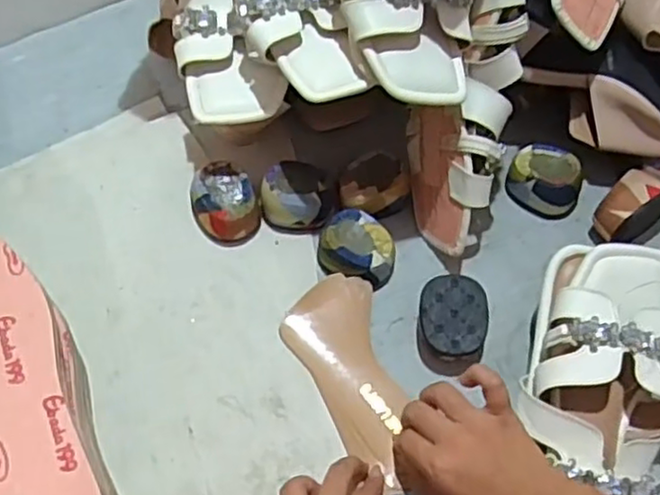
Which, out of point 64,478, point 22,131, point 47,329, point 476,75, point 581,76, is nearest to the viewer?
point 64,478

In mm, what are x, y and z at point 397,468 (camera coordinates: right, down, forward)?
(48, 157, 490)

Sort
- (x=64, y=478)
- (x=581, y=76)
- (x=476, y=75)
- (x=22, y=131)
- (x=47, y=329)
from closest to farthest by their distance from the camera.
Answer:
1. (x=64, y=478)
2. (x=47, y=329)
3. (x=476, y=75)
4. (x=581, y=76)
5. (x=22, y=131)

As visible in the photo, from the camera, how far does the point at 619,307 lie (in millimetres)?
468

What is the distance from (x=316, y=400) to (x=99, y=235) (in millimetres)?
226

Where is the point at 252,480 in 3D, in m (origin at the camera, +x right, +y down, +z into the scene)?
(-0.054, 0.162, 0.486)

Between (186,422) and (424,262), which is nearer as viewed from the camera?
(186,422)

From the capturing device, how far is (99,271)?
560 millimetres

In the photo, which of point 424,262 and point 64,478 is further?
point 424,262

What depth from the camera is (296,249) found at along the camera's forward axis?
0.573 metres

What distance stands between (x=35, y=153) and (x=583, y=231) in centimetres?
48.0

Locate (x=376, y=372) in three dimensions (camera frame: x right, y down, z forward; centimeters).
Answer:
(3.5, 9.4, 51.8)

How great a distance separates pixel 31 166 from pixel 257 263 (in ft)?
0.720

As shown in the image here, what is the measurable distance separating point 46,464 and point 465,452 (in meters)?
0.246

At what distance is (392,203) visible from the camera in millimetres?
569

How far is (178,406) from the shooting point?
1.675 ft

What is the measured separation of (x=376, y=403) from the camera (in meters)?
0.514

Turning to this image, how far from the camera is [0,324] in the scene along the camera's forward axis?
0.447 metres

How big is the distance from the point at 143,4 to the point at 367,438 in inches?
18.58

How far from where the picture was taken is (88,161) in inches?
23.89

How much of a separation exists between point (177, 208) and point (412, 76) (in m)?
0.231

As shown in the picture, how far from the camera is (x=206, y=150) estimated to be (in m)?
0.612

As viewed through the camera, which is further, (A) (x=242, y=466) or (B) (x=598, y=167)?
(B) (x=598, y=167)
